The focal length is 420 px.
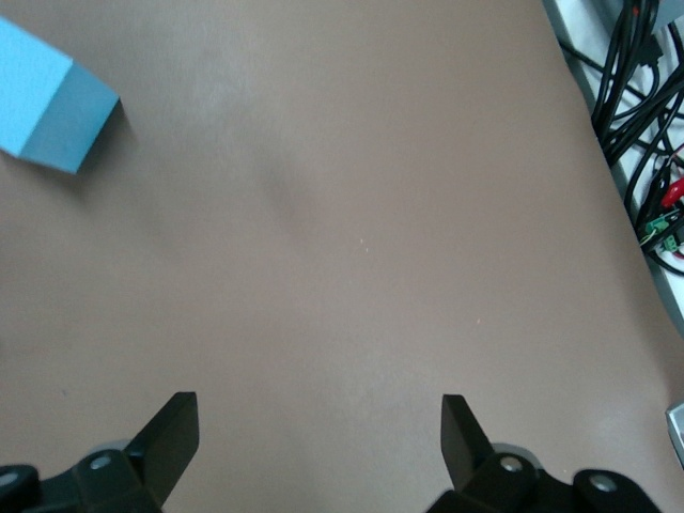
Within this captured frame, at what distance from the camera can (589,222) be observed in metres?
0.33

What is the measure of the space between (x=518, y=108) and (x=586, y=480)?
29.0 centimetres

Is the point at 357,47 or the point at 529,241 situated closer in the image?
the point at 357,47

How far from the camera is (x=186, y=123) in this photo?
0.28 m

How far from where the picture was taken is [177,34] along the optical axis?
28.0 centimetres

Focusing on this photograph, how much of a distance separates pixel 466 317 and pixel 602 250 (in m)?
0.13

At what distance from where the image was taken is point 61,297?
0.920ft

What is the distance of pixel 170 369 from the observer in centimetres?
29.4

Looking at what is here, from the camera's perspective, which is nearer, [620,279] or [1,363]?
[1,363]

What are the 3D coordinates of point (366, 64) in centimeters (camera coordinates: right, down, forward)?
(1.5, -14.3, 30.0)

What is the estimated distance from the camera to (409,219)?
1.024 ft

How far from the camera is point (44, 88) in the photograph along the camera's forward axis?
0.22 m

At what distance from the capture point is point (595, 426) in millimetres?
347

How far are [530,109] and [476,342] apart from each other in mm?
187

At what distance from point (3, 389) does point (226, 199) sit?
0.20 meters

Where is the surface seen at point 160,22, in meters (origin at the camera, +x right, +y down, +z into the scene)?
(-0.125, -0.161, 0.278)

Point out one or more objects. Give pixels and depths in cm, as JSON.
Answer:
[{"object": "light blue block", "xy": [48, 112], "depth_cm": 22.3}]

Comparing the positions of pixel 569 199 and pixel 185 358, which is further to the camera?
pixel 569 199
